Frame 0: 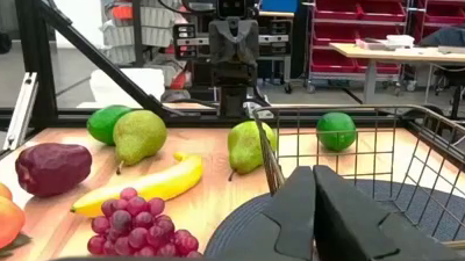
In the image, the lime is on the left.
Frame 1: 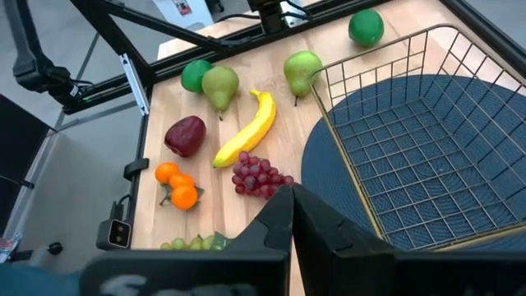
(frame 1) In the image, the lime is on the right.
